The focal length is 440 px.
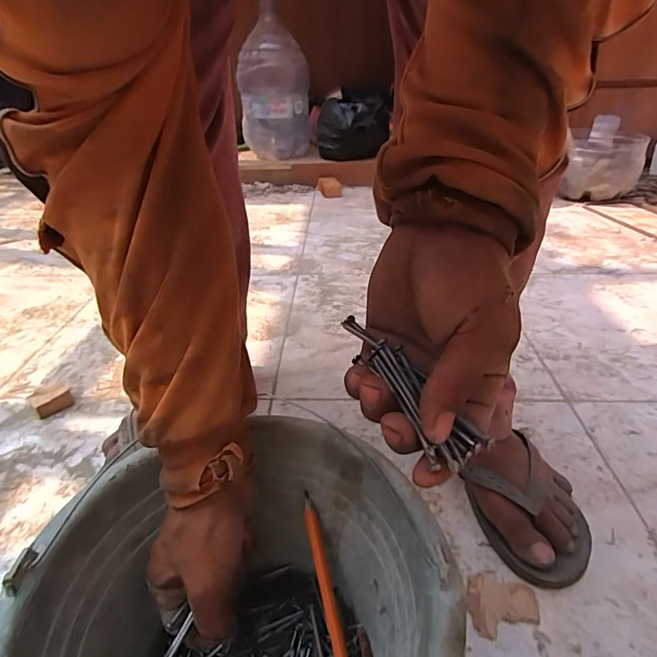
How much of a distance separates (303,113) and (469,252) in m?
1.558

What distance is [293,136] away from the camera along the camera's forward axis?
158.4 centimetres

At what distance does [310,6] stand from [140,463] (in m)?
1.957

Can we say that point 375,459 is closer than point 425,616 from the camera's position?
No

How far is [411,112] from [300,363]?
47.5 cm

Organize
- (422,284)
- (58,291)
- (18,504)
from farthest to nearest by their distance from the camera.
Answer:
(58,291), (18,504), (422,284)

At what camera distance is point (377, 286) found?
247 millimetres

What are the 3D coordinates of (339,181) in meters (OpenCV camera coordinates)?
(0.038, -0.519, 1.534)

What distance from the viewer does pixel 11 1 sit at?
17.0cm

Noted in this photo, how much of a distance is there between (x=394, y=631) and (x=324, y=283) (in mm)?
702

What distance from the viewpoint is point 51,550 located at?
25.5 cm

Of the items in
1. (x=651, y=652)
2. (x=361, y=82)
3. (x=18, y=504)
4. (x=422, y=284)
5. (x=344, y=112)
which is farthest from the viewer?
(x=361, y=82)

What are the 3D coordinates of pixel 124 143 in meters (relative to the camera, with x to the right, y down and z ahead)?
(-0.104, -0.094, 0.222)

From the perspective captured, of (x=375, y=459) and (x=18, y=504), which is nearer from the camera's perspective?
(x=375, y=459)

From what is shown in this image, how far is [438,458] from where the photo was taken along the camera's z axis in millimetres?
206

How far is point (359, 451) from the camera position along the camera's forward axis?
31.0 cm

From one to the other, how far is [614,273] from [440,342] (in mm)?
916

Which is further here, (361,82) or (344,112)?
(361,82)

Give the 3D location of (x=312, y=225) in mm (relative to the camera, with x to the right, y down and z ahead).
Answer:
(-45, -287, 1218)

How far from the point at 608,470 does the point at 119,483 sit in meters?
0.498

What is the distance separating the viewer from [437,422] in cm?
20.3

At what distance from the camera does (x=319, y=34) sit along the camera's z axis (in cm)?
177.7

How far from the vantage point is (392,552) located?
287mm
